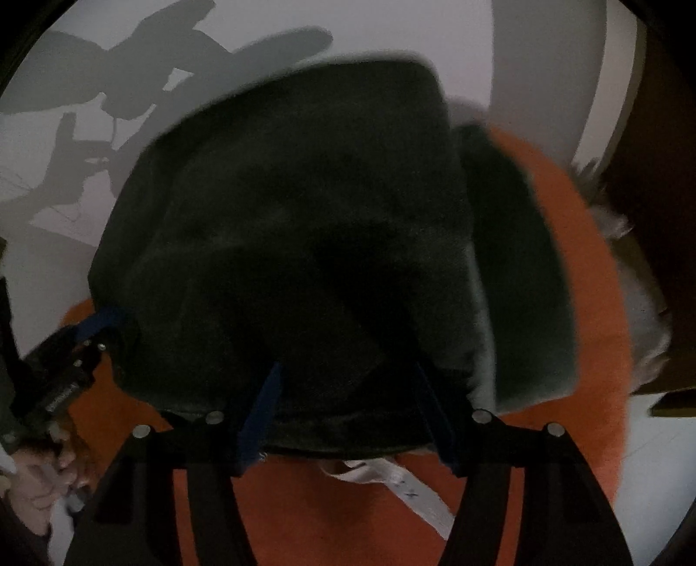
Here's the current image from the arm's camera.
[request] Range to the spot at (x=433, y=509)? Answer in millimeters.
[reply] ~152 mm
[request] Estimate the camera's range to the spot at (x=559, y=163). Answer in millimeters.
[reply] ~385 mm
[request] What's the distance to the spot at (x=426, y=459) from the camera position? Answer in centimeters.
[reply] ~16.8 cm
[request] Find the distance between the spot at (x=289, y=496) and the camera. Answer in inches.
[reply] ~7.6 in
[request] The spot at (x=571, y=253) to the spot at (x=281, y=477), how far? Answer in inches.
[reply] ~13.8 in
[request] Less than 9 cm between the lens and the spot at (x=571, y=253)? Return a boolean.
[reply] false
